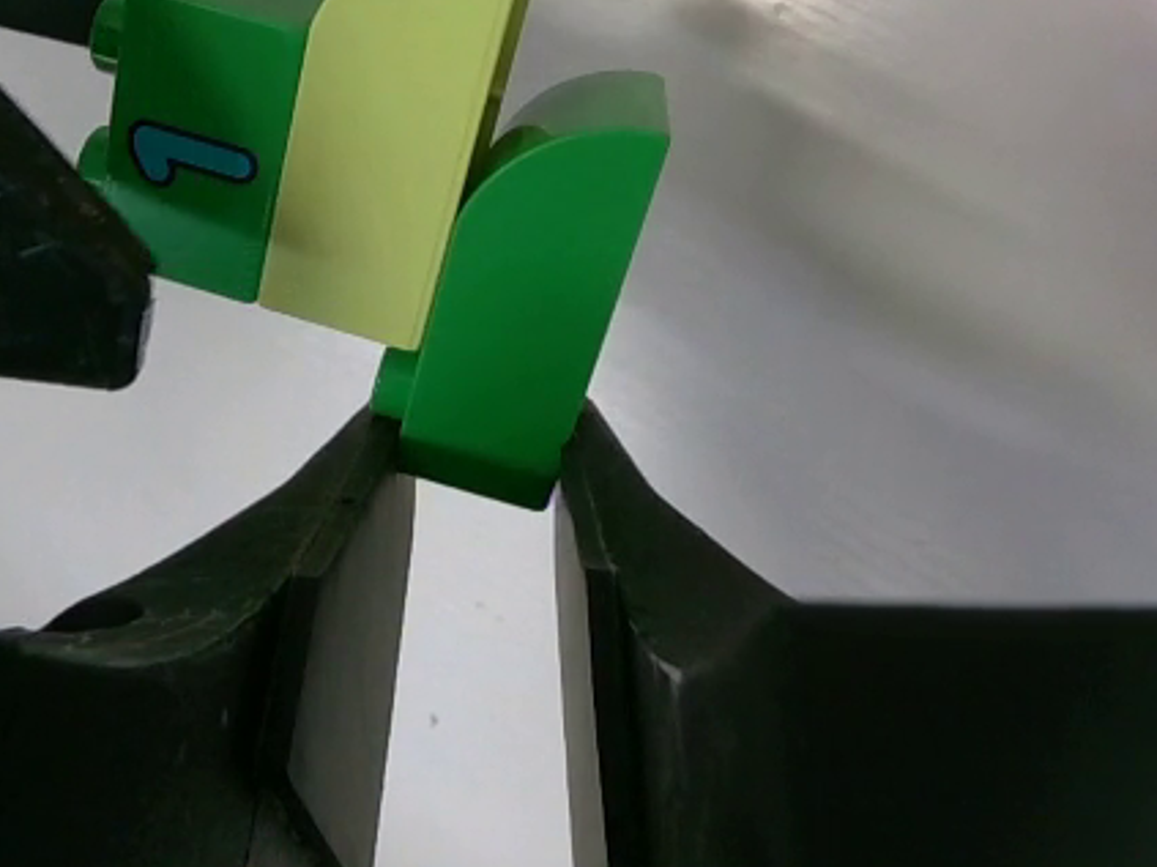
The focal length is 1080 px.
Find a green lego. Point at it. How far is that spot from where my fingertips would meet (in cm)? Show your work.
Where the fingertips would meet: at (482, 420), depth ≈ 14.9 cm
Green lego: at (490, 392), depth ≈ 12.1 cm
Forward = object depth − fingertip depth = 12.1 − 14.9 = -2.8 cm
Right of the fingertips ≈ 0.2 cm
Down from the fingertips ≈ -0.7 cm
Distance = √(forward² + right² + down²) = √((-2.8)² + 0.2² + (-0.7)²) = 2.9 cm
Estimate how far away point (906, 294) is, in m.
0.20
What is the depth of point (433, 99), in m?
0.11
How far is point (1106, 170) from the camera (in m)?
0.18
